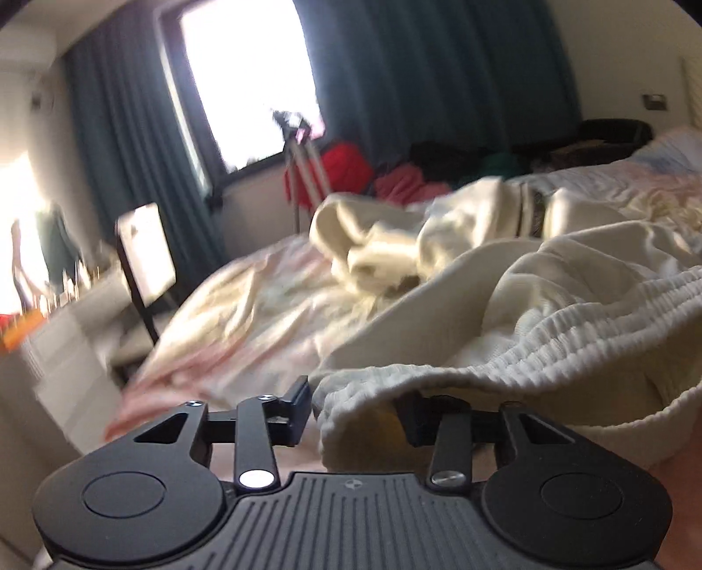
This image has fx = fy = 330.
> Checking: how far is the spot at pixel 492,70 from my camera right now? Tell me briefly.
1.36 metres.
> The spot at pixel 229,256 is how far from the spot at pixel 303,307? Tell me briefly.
Just about 1.54 metres.
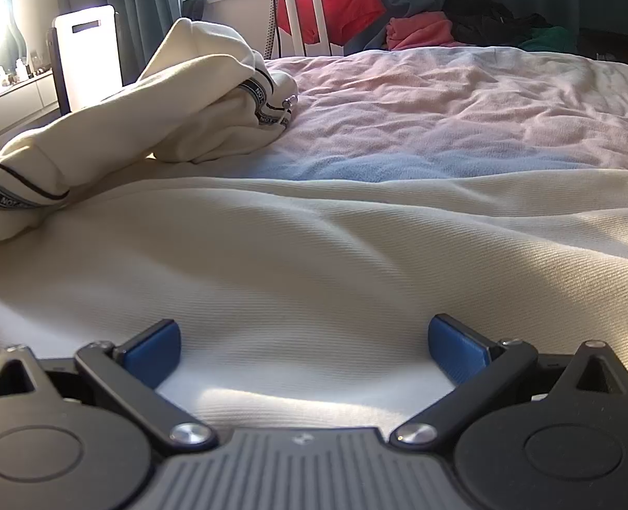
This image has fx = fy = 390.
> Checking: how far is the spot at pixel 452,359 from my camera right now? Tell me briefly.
0.12 metres.
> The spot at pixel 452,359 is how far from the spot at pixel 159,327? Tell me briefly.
Just about 0.10 metres.
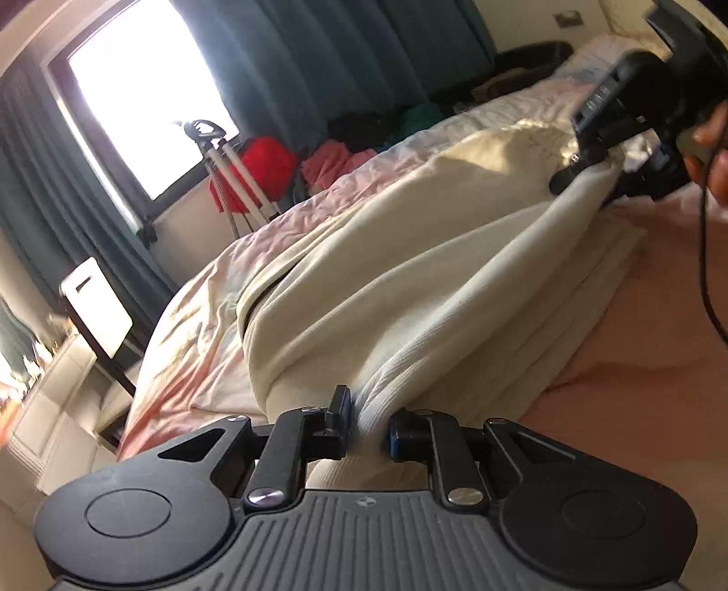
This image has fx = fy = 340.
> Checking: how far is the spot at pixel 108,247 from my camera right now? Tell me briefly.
1.38 metres.
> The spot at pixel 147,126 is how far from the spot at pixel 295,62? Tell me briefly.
Just about 0.85 metres.
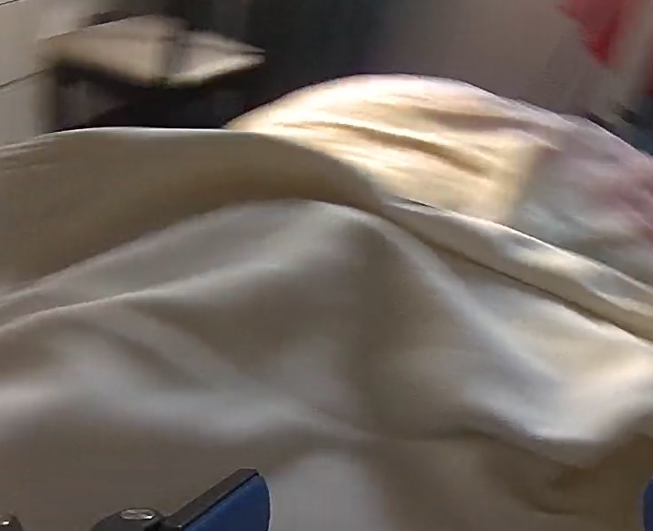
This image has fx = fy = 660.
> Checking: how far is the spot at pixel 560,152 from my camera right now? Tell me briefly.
0.57 metres.
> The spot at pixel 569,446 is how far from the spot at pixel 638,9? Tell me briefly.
Just about 1.23 metres.
